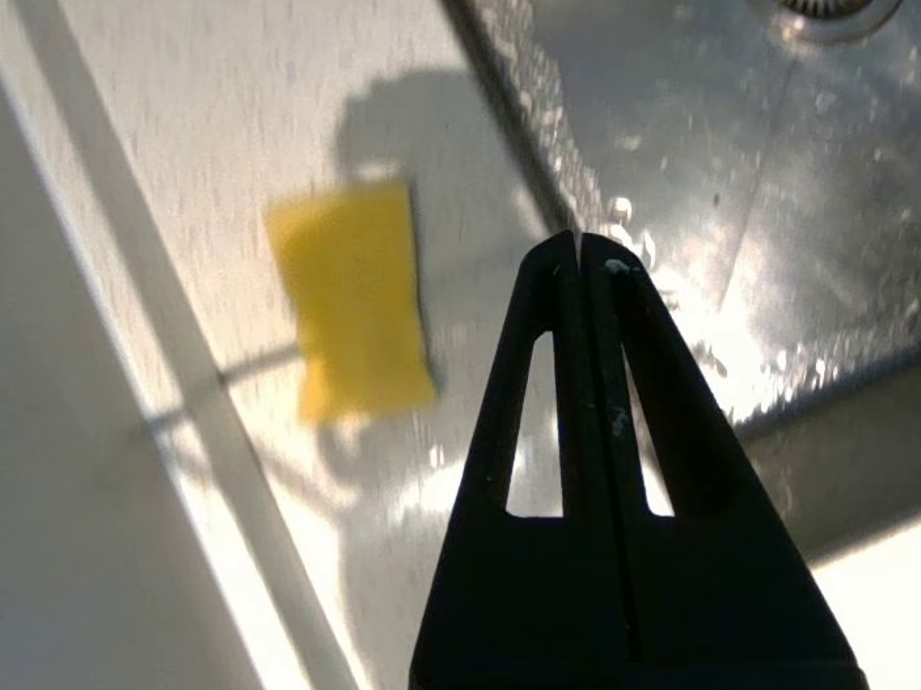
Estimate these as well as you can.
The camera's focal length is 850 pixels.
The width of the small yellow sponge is 5cm.
